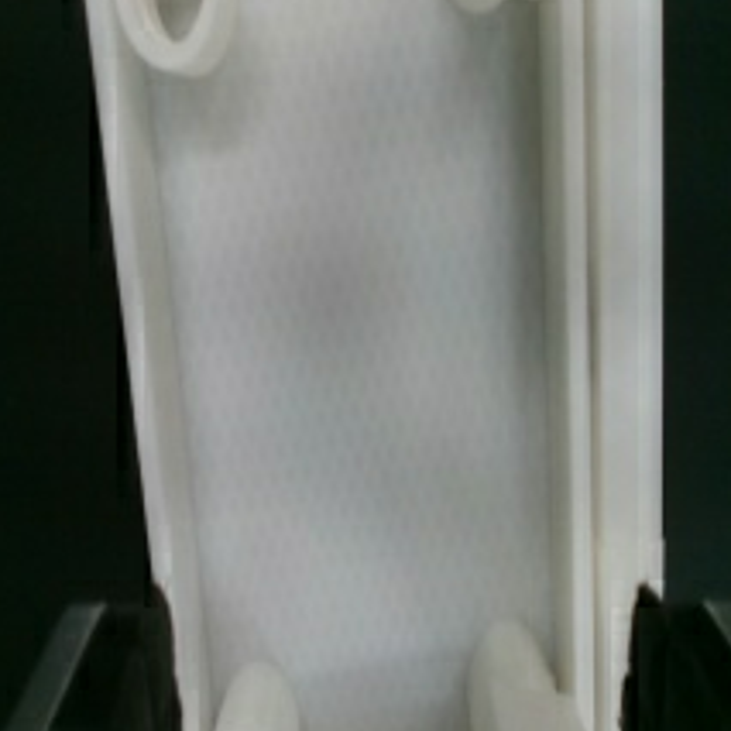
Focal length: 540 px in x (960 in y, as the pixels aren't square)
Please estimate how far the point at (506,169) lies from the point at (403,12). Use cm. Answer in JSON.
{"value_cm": 5}
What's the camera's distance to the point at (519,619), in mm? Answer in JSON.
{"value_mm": 213}
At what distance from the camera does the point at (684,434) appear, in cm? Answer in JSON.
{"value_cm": 20}
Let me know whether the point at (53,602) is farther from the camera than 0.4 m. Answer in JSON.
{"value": false}
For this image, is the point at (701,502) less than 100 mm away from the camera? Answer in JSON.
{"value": false}
